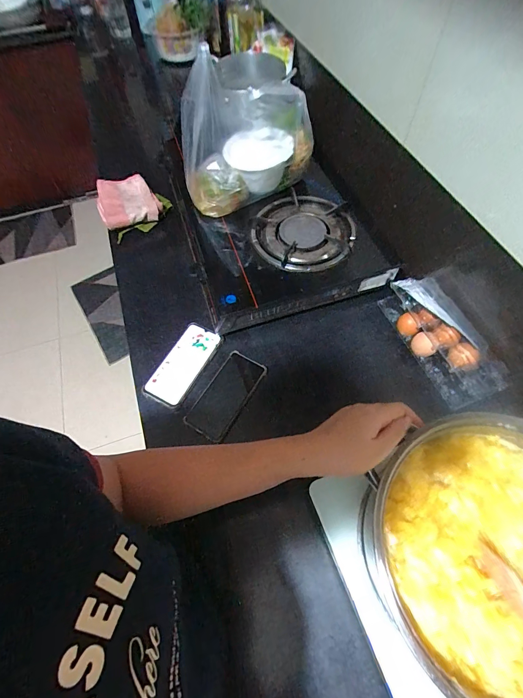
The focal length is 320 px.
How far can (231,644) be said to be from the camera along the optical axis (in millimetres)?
426

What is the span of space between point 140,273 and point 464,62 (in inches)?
38.84

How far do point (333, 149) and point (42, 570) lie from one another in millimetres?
998

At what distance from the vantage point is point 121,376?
5.192 ft

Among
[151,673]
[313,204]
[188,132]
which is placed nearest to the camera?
[151,673]

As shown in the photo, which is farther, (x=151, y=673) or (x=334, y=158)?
(x=334, y=158)

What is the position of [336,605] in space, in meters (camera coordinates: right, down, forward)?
(0.100, 0.344, 0.436)

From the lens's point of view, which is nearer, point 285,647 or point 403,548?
point 403,548

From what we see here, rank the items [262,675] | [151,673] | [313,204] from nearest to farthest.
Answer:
[151,673] → [262,675] → [313,204]

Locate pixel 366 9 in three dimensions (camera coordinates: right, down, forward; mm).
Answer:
(293, -949, 909)

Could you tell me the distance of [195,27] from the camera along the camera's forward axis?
1.04 metres

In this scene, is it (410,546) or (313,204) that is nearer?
(410,546)

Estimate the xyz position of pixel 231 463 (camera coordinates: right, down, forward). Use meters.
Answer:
(-0.032, 0.122, 0.347)

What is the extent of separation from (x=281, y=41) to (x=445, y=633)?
47.72 inches

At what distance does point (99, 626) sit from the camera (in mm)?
186

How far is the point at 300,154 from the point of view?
25.67 inches

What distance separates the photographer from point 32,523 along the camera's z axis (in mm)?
188

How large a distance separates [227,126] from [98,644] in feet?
2.40

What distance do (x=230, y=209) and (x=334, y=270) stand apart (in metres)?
0.26

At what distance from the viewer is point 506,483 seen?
35.7 centimetres

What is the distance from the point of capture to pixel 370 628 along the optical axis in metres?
0.40

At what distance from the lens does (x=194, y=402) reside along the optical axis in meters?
0.58

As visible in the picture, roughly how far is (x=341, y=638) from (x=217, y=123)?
831 millimetres
